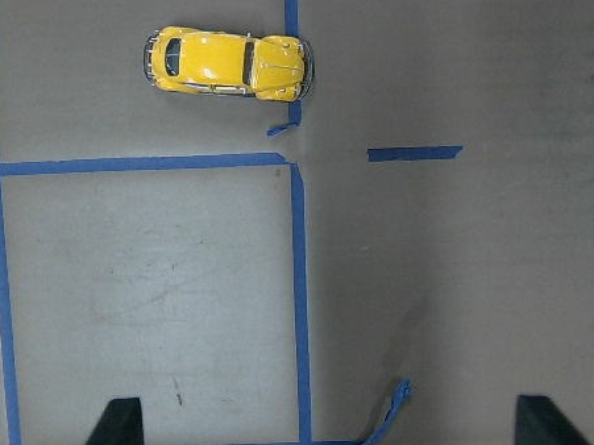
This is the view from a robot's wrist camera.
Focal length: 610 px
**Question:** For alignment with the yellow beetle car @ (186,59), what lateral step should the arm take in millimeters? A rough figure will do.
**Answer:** For the fingers to line up with the yellow beetle car @ (186,59), the hand should shift 83 mm left.

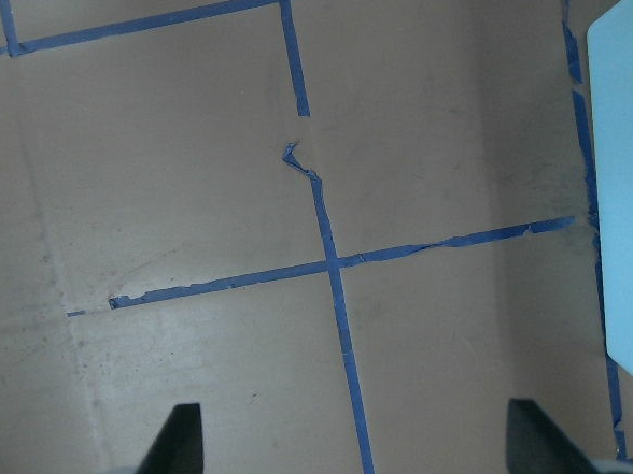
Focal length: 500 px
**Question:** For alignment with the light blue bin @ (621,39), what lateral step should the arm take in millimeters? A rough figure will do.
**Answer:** For the fingers to line up with the light blue bin @ (621,39), the hand should shift 225 mm right.

